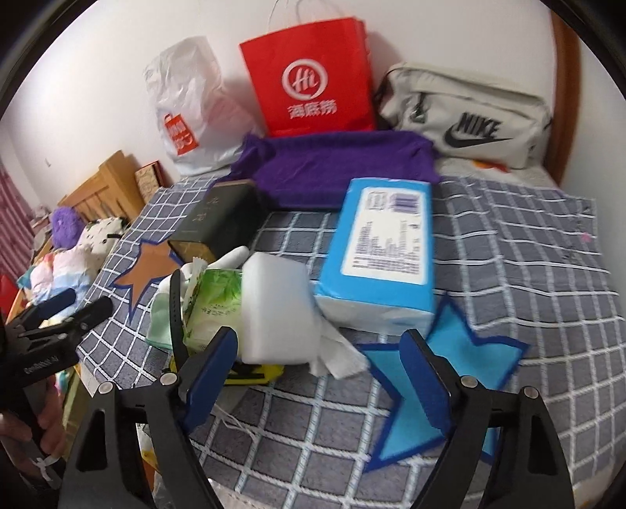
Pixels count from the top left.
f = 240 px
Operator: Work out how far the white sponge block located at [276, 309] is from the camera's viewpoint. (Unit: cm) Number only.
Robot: 16.6
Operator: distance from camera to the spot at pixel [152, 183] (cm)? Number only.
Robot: 74.4
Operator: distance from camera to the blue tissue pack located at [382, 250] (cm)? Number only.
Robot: 18.9
